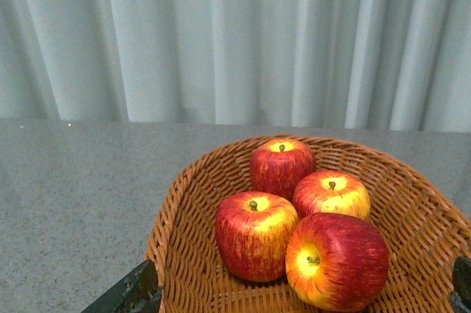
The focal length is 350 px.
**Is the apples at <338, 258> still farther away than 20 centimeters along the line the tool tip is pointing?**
nope

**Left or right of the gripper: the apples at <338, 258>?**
Right, I think.

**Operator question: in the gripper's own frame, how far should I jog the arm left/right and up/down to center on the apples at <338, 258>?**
Move the gripper 3.6 centimeters to the right and 7.8 centimeters down.

